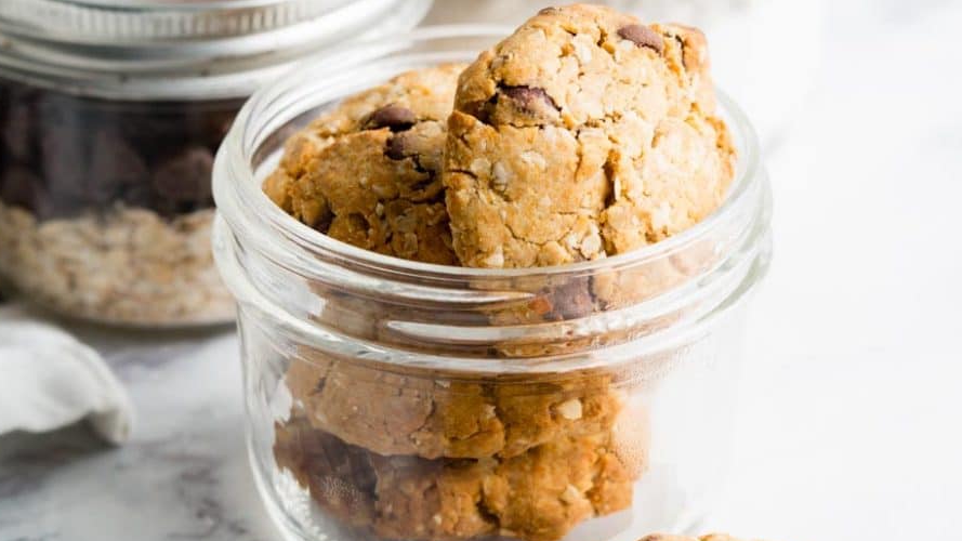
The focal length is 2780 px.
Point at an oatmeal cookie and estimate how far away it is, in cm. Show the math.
Location: (468, 485)
Endpoints: (278, 464), (630, 485)
Size in pixels = √((630 - 278)² + (485 - 464)²) = 353 px
Physical size ≈ 5.5 cm
Distance from the camera = focal length · physical size / size in pixels = 2780 · 5.5 / 353 = 43.3 cm
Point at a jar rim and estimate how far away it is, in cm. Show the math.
Location: (413, 274)
Endpoints: (219, 163), (767, 229)
Size in pixels = √((767 - 219)² + (229 - 163)²) = 552 px
Physical size ≈ 8.8 cm
Distance from the camera = focal length · physical size / size in pixels = 2780 · 8.8 / 552 = 44.3 cm
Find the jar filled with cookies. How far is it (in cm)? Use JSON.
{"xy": [489, 293], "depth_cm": 41.7}
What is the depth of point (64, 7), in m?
0.497
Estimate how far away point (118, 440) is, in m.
0.487
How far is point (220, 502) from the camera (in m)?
0.475
